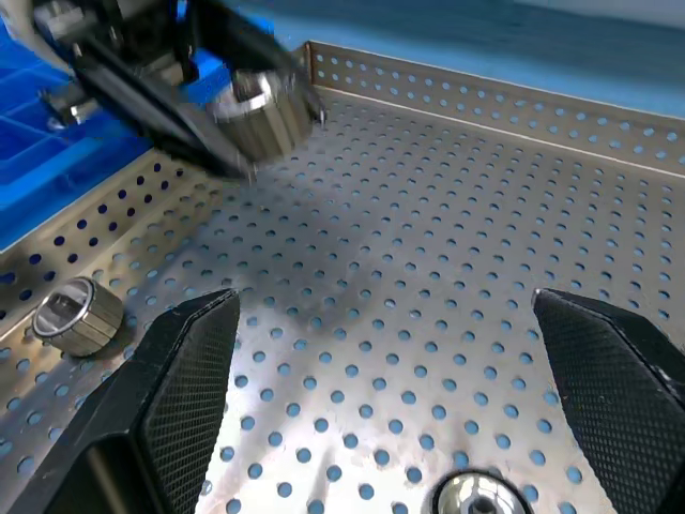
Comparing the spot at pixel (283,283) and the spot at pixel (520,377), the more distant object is the spot at pixel (283,283).
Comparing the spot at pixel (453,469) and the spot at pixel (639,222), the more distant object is the spot at pixel (639,222).
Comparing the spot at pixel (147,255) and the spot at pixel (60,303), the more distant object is the spot at pixel (147,255).
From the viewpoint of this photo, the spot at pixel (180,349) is 7.0cm away.
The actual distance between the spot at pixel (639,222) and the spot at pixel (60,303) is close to 34.3cm.
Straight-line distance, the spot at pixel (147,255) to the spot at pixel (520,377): 22.2cm.
